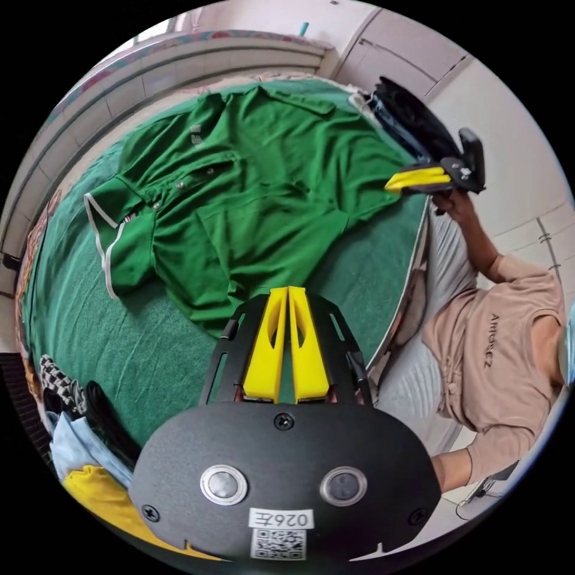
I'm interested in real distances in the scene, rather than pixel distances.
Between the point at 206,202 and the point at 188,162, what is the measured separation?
0.12m

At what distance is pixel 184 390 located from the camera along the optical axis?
0.625ft

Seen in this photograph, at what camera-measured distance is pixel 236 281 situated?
0.22 meters

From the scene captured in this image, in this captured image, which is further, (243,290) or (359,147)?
(359,147)

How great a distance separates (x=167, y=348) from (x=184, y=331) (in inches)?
1.51

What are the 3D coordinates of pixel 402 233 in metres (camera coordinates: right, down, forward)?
(0.272, -0.141, 0.336)

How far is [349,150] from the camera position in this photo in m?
0.35

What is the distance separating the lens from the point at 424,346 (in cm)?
38.9

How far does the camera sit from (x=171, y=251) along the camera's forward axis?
202 mm

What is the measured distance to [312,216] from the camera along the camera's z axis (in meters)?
0.27

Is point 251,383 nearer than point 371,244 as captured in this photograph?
Yes

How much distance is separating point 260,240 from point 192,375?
218 mm

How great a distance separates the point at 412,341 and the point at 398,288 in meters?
0.29

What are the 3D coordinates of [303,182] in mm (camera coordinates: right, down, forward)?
(29, -215, 292)

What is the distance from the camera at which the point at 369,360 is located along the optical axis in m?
0.25

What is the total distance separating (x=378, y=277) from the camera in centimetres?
28.9

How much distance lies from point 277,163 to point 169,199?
217mm

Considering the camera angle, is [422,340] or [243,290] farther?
[422,340]

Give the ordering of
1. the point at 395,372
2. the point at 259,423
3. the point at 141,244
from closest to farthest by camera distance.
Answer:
the point at 259,423 < the point at 141,244 < the point at 395,372

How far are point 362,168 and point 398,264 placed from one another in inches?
10.69

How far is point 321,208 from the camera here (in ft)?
0.92

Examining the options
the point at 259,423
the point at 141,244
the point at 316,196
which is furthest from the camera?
the point at 316,196

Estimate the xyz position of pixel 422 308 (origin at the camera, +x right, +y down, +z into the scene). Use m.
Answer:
(0.497, 0.059, 0.511)
